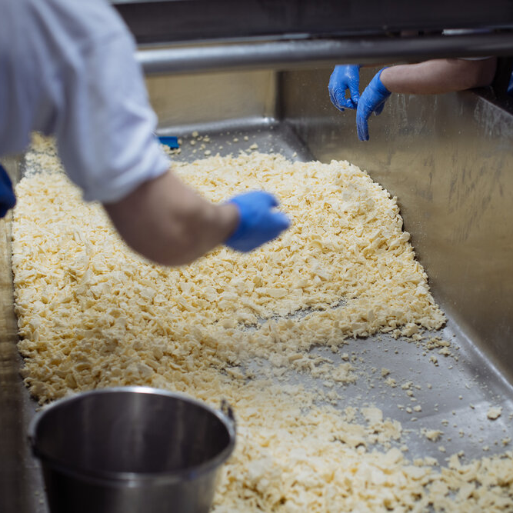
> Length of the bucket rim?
0.30 meters
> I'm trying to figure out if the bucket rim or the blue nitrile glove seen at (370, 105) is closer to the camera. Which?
The bucket rim
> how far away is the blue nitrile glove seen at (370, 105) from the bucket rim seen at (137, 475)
1.19 meters
